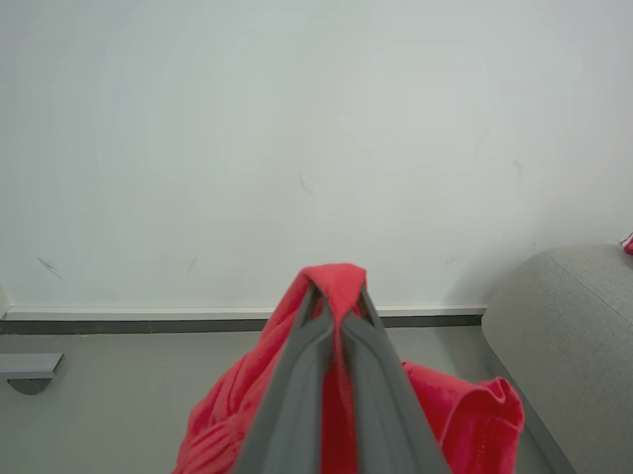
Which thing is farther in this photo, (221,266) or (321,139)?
(221,266)

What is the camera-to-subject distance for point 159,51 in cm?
47.6

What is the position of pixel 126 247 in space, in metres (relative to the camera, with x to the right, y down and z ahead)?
(-0.360, 0.020, 0.623)

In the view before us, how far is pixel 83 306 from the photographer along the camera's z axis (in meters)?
0.68

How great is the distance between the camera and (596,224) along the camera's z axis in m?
0.74

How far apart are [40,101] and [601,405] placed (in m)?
0.93

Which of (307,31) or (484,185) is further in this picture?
(484,185)

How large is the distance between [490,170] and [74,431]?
895mm

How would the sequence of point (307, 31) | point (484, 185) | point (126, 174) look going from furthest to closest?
point (484, 185) > point (126, 174) > point (307, 31)

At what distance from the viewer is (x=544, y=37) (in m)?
0.52

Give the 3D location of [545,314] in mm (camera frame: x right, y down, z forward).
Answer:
(396, 134, 530)

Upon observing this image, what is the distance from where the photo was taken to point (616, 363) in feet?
1.35

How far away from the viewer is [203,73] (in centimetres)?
49.7

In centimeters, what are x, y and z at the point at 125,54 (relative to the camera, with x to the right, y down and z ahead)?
(-27.3, -26.2, 47.3)

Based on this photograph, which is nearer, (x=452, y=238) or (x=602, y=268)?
(x=602, y=268)

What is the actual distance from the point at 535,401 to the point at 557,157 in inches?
18.74

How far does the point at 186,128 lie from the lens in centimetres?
53.2

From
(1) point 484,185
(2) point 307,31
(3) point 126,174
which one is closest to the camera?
(2) point 307,31

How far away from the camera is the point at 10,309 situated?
64.9 cm

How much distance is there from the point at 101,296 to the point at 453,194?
0.76 m

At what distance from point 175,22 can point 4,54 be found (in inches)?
9.66

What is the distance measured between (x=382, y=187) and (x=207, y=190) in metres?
0.33

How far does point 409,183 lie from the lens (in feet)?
2.06
